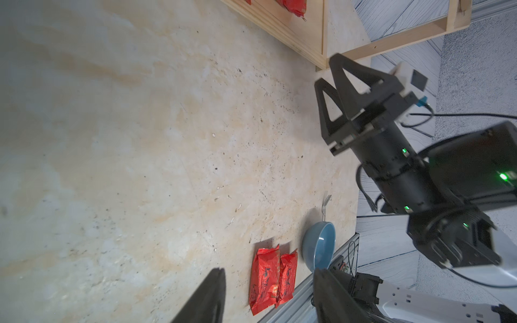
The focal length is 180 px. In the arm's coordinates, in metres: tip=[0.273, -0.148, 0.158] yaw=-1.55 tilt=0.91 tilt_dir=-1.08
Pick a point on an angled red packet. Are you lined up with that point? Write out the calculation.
Angled red packet: at (266, 261)
Spot straight below the gripper: (160, 213)
Offset right in the picture ≈ 0.149 m
Offset up in the picture ≈ -0.110 m
Picture right, in the arm's axes = (cos(yaw), sin(yaw)) = (cos(-1.55), sin(-1.55)) = (0.021, -1.000)
Picture up, in the arm's axes = (-sin(yaw), cos(yaw)) = (1.000, 0.021)
Move = offset right · picture right + offset up · picture up = 0.149 · (0.021, -1.000) + (-0.110) · (1.000, 0.021) = (-0.107, -0.151) m
New position = tip + move = (0.273, -0.148) + (-0.107, -0.151) = (0.166, -0.299) m
Distance to move = √((-0.107)² + (-0.151)²) = 0.185 m
Lined up (within 0.02 m)? 0.185 ≥ 0.02, so no
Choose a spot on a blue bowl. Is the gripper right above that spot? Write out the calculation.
Blue bowl: at (324, 228)
Spot straight below the gripper: (160, 213)
Offset right in the picture ≈ 0.313 m
Offset up in the picture ≈ -0.100 m
Picture right, in the arm's axes = (cos(yaw), sin(yaw)) = (cos(-1.55), sin(-1.55)) = (0.021, -1.000)
Picture up, in the arm's axes = (-sin(yaw), cos(yaw)) = (1.000, 0.021)
Move = offset right · picture right + offset up · picture up = 0.313 · (0.021, -1.000) + (-0.100) · (1.000, 0.021) = (-0.093, -0.315) m
New position = tip + move = (0.273, -0.148) + (-0.093, -0.315) = (0.180, -0.463) m
Distance to move = √((-0.093)² + (-0.315)²) = 0.328 m
Lined up (within 0.02 m)? 0.328 ≥ 0.02, so no
